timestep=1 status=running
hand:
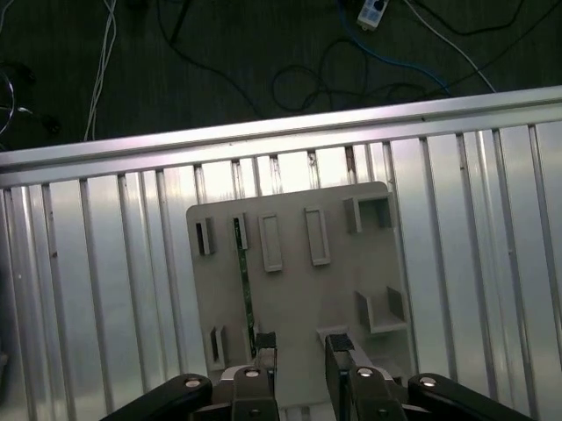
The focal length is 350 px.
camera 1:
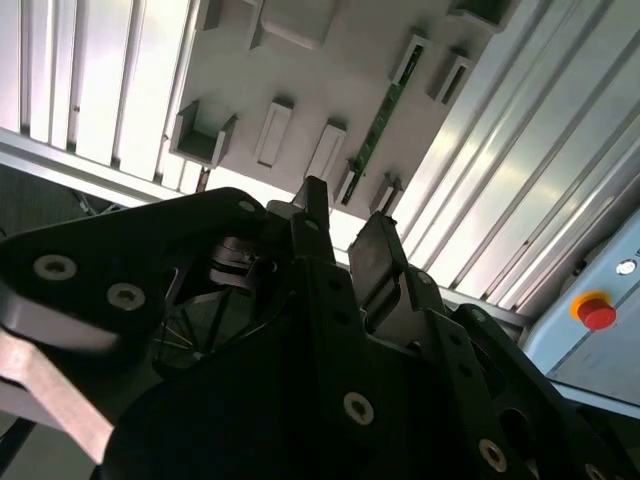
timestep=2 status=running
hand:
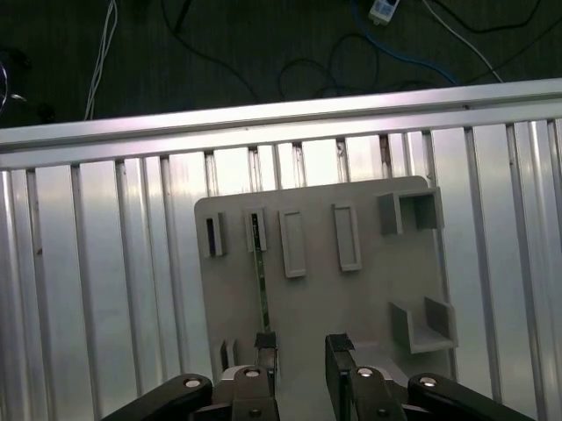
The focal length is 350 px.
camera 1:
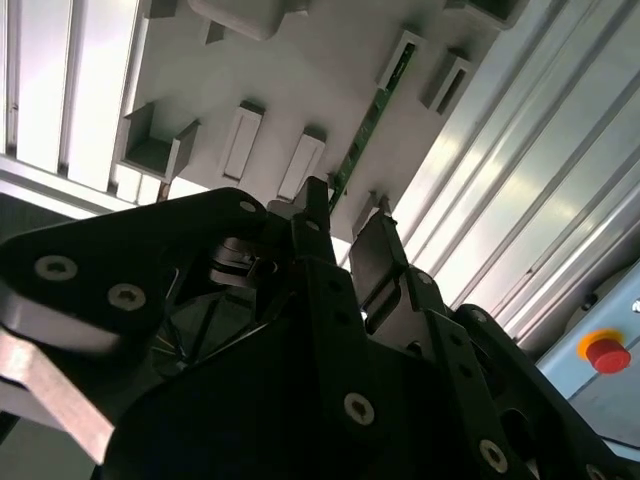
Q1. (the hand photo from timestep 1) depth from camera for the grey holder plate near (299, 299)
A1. 35.1 cm

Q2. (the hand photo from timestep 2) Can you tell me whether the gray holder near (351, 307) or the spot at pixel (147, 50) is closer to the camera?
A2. the gray holder near (351, 307)

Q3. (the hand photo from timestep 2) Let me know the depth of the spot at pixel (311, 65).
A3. 116.0 cm

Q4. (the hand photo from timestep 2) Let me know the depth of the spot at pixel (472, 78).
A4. 118.3 cm

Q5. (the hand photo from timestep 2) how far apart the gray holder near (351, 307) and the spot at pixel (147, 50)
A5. 117.1 cm

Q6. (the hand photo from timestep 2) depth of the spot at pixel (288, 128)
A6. 31.5 cm

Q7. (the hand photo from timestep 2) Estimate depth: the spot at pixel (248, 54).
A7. 115.4 cm

